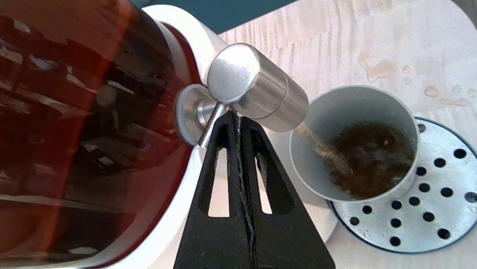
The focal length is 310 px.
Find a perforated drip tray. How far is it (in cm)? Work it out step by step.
Pixel: (411, 225)
Opposite edges: (370, 244), (471, 147)
Apparent span = sqrt((471 - 370)^2 + (244 - 147)^2) = 140 px
Real span: about 11.3 cm
Distance = focal length * real span / apparent span = 310 * 11.3 / 140 = 25.0 cm
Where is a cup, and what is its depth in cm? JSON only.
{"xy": [354, 105], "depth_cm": 22.6}
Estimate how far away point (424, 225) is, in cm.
25.2
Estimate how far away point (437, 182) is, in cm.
25.5
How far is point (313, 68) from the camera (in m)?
0.42
